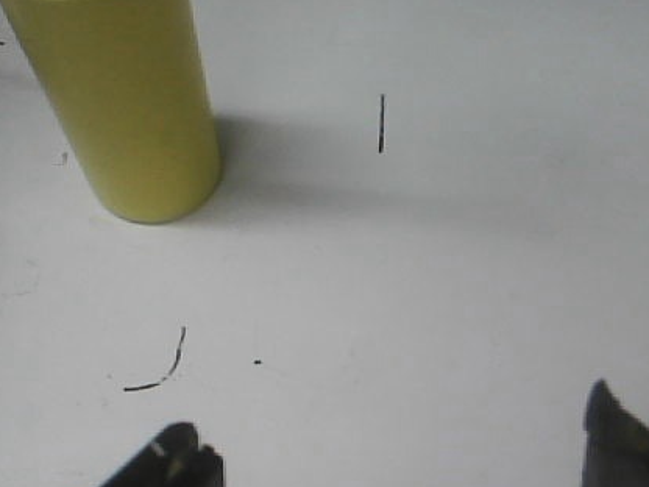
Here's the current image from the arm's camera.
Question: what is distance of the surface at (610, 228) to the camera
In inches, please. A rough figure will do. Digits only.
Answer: 15

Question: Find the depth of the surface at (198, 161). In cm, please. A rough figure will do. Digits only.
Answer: 35

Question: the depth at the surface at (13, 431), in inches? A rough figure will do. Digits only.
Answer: 13

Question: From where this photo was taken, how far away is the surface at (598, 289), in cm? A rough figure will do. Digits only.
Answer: 36

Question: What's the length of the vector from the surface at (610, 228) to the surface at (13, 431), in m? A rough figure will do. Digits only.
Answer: 0.29

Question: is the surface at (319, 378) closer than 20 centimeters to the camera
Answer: no

